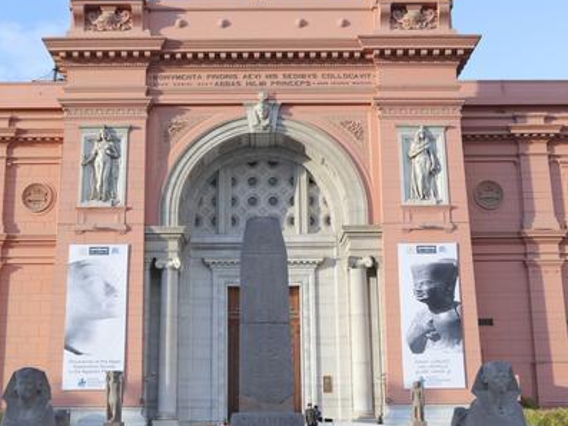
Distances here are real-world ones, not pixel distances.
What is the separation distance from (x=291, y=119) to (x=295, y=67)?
6.18 feet

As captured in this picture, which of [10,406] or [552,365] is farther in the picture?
[552,365]

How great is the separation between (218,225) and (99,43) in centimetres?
762

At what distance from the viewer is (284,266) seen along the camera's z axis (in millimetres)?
8909

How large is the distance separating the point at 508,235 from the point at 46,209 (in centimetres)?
1675

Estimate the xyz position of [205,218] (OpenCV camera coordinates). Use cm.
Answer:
(-294, 19, 2688)

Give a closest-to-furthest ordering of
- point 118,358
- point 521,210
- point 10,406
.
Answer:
point 10,406 < point 118,358 < point 521,210

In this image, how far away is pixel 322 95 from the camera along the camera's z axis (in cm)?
2557

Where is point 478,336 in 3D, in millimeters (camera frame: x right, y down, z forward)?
(6220, 3966, 23349)

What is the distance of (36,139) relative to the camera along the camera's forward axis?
1043 inches

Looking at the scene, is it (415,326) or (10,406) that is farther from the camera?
(415,326)

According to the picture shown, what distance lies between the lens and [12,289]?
25.4 meters

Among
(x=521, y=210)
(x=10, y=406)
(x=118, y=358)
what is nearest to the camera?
(x=10, y=406)

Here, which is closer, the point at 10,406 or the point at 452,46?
the point at 10,406

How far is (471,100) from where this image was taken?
27.9 metres

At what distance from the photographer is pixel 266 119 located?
25169mm

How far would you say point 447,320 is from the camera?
2307 centimetres

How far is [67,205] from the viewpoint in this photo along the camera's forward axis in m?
23.8

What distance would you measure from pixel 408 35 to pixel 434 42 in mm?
914

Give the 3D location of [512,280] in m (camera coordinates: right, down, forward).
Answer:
(8.15, 2.43, 26.09)

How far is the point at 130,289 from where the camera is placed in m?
23.0

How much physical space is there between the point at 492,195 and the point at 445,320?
20.7 feet

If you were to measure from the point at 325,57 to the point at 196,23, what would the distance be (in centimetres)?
493
